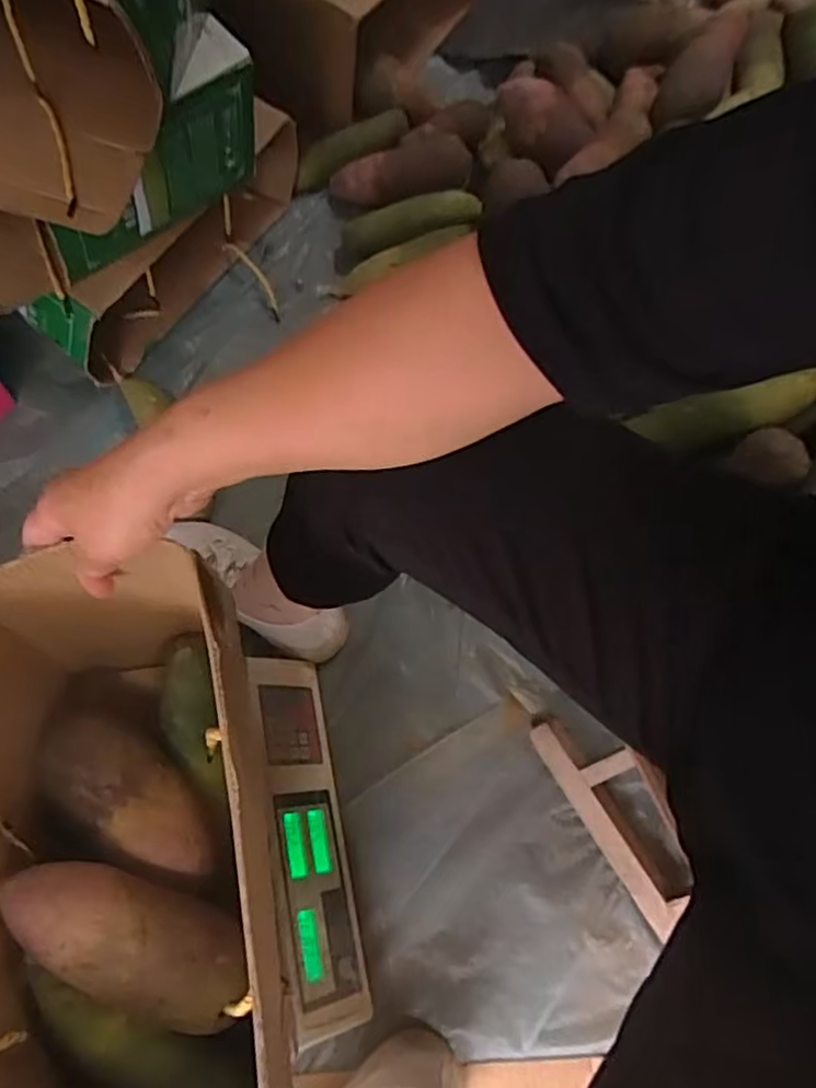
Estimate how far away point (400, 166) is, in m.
0.898
